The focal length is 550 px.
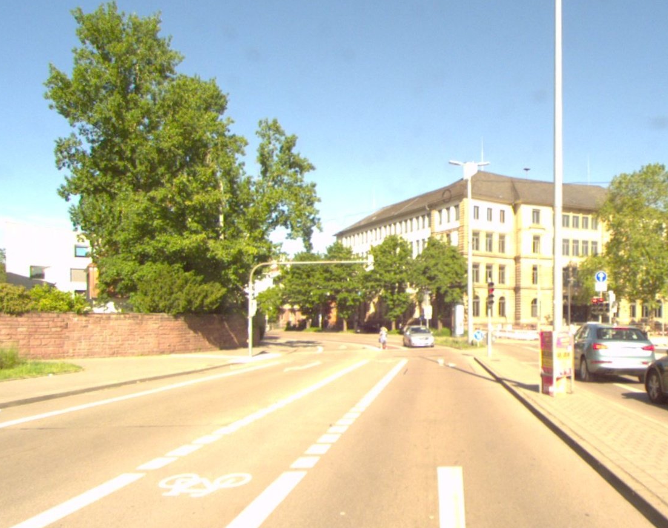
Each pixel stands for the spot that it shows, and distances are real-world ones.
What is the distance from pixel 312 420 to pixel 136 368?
15090 mm

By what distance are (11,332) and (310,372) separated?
45.9 feet

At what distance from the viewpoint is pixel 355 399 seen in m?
12.8

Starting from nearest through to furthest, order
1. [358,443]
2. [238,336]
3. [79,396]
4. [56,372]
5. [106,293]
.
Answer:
[358,443]
[79,396]
[56,372]
[238,336]
[106,293]

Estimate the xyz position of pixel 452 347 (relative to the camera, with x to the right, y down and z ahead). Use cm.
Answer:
(827, 567, 3605)

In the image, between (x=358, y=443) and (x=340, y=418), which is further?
(x=340, y=418)

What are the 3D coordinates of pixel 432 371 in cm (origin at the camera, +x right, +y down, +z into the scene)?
(364, 382, 1895)

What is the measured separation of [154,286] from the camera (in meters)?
32.8

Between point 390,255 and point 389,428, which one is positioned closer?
point 389,428

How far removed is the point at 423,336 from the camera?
38.5 meters

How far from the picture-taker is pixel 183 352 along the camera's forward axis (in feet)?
111

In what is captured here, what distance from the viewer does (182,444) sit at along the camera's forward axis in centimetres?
855

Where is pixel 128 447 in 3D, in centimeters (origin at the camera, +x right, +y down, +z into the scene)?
(-293, 276, 862)

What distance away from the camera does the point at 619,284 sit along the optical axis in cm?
6030

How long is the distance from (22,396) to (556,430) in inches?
516

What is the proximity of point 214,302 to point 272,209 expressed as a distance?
7173 mm

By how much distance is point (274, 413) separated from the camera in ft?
36.9

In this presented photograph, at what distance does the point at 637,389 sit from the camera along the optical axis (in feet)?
40.9

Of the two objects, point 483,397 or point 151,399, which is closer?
point 483,397

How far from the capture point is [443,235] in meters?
70.6

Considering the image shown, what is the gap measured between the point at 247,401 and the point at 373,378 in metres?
5.23

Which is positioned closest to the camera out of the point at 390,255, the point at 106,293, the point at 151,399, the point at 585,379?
the point at 585,379

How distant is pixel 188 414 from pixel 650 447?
880 cm
